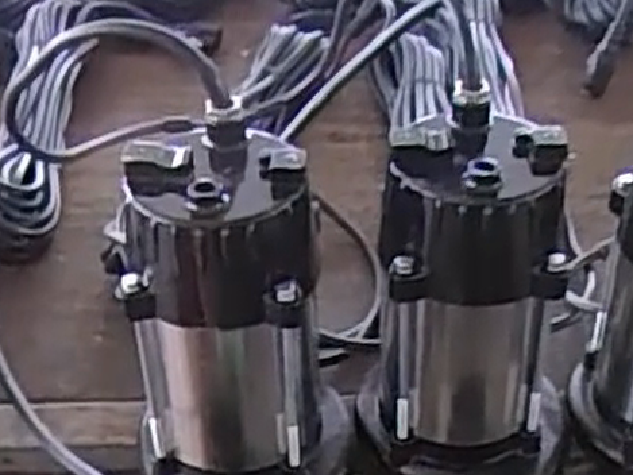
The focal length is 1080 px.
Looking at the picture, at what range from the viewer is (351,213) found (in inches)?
32.54

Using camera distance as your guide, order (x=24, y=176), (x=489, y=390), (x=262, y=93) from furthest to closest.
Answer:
1. (x=262, y=93)
2. (x=24, y=176)
3. (x=489, y=390)

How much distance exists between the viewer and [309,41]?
3.005 feet

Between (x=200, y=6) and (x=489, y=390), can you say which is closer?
(x=489, y=390)

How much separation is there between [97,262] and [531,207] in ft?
1.174

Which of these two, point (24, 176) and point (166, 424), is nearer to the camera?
point (166, 424)

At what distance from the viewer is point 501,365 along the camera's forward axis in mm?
551

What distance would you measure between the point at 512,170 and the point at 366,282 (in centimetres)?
25.5

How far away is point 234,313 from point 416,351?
0.340 feet

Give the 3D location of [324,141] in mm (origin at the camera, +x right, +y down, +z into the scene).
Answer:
(7, -79, 885)

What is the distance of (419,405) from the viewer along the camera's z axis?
1.895ft

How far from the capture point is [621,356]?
598 mm

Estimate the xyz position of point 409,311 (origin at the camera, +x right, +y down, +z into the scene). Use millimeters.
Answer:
(46, 36, 529)

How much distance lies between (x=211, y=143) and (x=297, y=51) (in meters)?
0.410

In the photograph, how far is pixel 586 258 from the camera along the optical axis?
0.721 metres

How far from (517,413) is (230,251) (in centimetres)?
19.2

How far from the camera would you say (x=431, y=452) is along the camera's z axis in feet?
1.933

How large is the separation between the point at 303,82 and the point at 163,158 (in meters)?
0.389

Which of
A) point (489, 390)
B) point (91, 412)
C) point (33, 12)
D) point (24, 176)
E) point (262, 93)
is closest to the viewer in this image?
point (489, 390)

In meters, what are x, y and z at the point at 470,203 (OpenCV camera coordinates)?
(0.070, -0.016, 0.487)

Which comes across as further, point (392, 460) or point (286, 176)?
point (392, 460)

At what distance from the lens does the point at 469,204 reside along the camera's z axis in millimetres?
487

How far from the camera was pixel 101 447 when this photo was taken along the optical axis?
64.4cm
